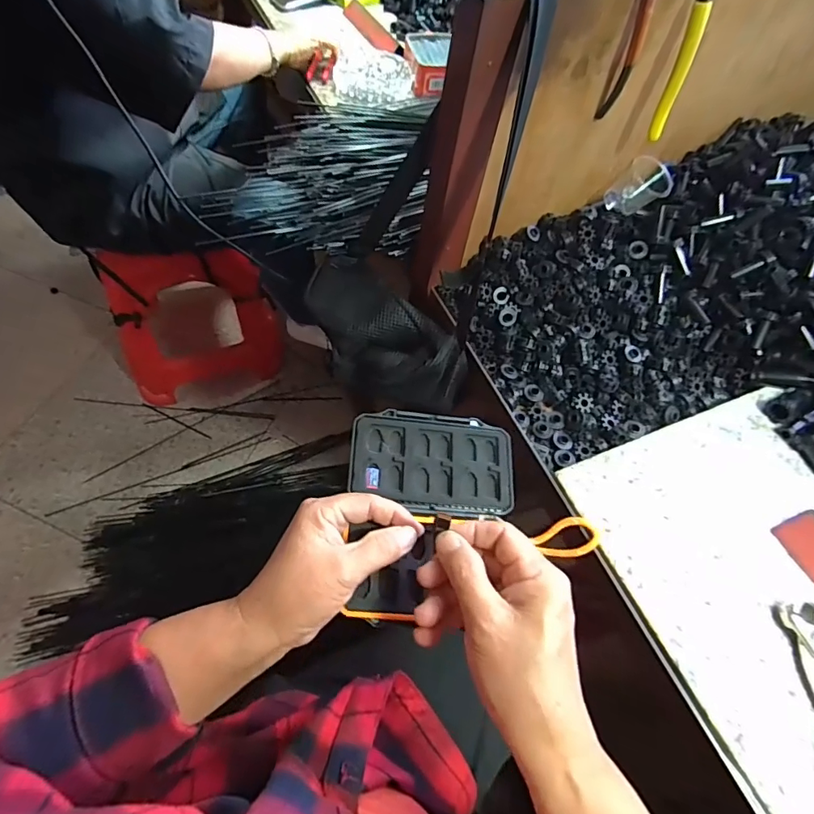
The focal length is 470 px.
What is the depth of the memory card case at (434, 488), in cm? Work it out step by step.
Endpoints: (411, 412), (411, 622)
Physical span ≈ 15.4 cm
Span in pixels = 622 − 412 = 210 px
Distance = focal length × physical span / span in pixels = 470 × 15.4 / 210 = 34.5 cm
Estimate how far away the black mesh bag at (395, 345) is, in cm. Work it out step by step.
Endpoints: (307, 286), (452, 408)
Physical span ≈ 21.1 cm
Span in pixels = √((452 − 307)² + (408 − 286)²) = 189 px
Distance = focal length × physical span / span in pixels = 470 × 21.1 / 189 = 52.5 cm
